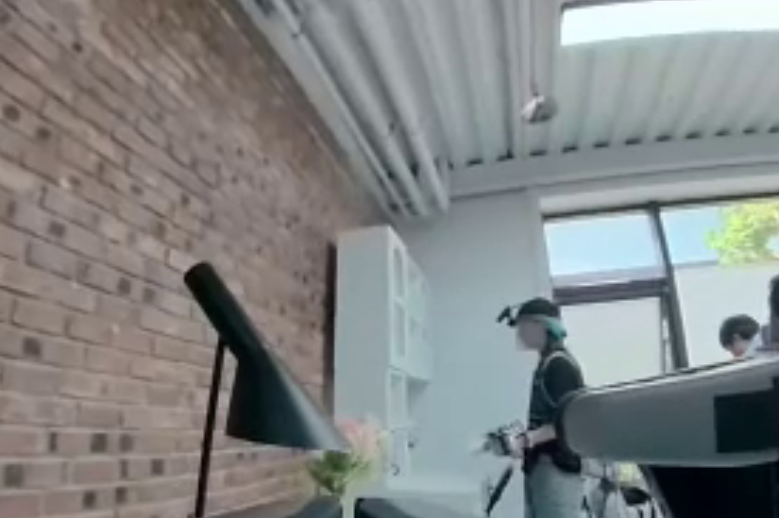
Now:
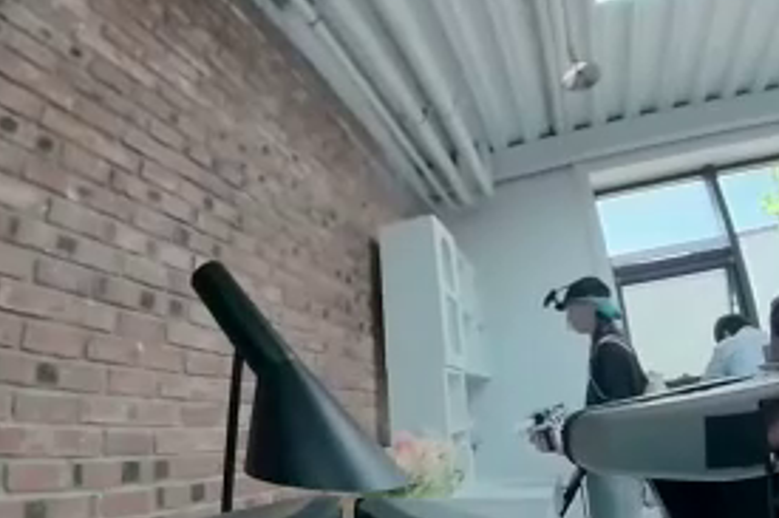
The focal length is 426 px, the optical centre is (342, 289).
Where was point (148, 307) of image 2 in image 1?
[125, 292]
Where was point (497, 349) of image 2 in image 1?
[438, 355]
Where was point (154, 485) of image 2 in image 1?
[119, 457]
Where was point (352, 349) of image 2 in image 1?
[303, 345]
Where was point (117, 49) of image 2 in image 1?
[115, 47]
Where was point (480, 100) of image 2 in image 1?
[445, 121]
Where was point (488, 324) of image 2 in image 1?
[432, 331]
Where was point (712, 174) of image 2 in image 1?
[656, 209]
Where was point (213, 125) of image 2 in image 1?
[195, 126]
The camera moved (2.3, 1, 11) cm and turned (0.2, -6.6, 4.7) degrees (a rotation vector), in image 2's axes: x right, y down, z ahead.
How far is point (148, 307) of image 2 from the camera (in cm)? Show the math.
Same point in image 1: (125, 292)
Lens distortion: too large to triangulate
Estimated depth ≈ 85.9 cm
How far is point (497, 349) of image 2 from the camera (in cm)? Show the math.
Same point in image 1: (438, 355)
Lens distortion: small
With the camera's turn undone = (438, 355) rotated by (-0.2, 6.6, -4.7) degrees = (497, 348)
Shift in y = 348 - 349 = -1 px, too small to triangulate
Estimated depth ≈ 264.8 cm
